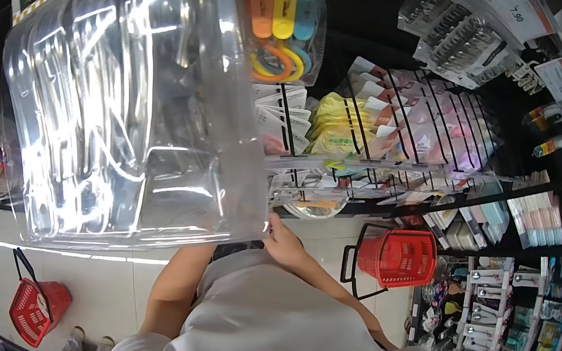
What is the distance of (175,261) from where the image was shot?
36.7cm

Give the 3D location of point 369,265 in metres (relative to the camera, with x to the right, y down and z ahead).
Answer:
(0.562, 0.534, 1.394)

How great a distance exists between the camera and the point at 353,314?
0.921 ft

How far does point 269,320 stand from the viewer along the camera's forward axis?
0.235 meters

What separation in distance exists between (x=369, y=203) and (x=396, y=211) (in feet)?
0.804

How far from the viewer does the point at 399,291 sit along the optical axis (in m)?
1.636

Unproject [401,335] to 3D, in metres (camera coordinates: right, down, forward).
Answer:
(1.104, 1.322, 1.626)

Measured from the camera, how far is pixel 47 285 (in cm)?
85.7

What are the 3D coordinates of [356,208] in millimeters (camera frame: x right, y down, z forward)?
(462, 195, 1460)

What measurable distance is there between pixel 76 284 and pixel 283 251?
1.657 metres

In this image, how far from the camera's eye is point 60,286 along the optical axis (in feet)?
3.157

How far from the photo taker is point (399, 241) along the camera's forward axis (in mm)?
1639

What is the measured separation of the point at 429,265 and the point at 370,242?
1.697ft

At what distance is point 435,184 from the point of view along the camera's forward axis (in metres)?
0.851

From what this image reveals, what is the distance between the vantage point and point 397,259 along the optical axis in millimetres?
1647
